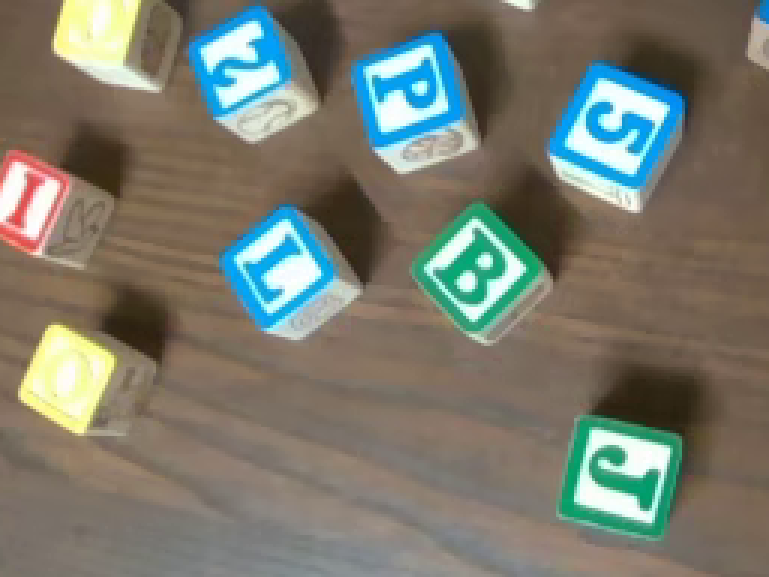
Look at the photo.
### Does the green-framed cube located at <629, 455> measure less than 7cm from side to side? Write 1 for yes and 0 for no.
1

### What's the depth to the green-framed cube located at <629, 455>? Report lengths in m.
0.274m

